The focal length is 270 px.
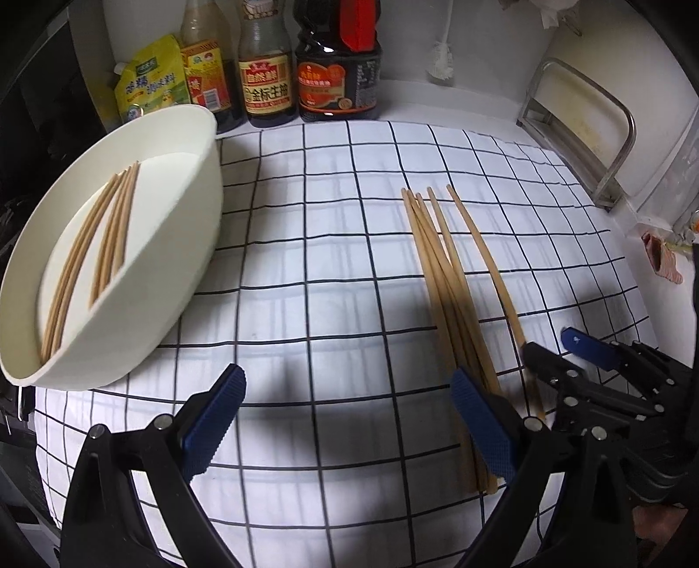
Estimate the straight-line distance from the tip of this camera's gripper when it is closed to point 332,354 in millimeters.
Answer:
30

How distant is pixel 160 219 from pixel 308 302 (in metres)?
0.105

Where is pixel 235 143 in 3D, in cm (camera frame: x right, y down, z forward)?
(-12.5, -16.5, 24.2)

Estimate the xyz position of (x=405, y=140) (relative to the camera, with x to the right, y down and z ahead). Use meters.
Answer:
(0.060, -0.161, 0.246)

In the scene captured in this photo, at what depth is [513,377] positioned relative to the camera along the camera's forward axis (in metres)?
0.152

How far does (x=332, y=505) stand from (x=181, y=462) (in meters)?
0.101

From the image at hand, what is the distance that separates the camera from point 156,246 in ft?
0.335

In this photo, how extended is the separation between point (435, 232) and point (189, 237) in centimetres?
17.6

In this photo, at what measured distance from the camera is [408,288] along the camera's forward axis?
181 millimetres

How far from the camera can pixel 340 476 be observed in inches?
4.90

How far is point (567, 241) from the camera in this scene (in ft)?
0.685

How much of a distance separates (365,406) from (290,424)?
4.4 cm

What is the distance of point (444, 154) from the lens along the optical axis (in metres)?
0.244

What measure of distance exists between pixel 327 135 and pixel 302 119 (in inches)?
3.18

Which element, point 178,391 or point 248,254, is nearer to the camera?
point 178,391

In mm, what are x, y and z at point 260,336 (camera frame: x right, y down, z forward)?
(-56, 27, 161)

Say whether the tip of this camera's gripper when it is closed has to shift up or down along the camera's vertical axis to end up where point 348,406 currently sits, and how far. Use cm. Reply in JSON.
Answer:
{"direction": "down", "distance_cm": 3.0}

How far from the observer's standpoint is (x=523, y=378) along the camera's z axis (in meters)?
0.152

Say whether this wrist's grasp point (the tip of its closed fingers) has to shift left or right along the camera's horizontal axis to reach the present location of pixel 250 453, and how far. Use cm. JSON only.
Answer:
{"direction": "left", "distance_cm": 5.6}

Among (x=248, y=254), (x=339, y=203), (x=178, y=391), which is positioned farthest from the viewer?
(x=339, y=203)

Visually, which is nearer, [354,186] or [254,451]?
[254,451]

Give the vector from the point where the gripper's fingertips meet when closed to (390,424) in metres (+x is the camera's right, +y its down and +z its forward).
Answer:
(0.024, 0.041, 0.009)

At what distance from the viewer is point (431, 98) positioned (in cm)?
32.3

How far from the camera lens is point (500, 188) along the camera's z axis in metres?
0.235

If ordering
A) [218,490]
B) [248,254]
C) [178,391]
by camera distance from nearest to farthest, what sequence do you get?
[218,490]
[178,391]
[248,254]

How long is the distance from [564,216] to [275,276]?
309 millimetres

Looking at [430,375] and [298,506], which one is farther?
[430,375]
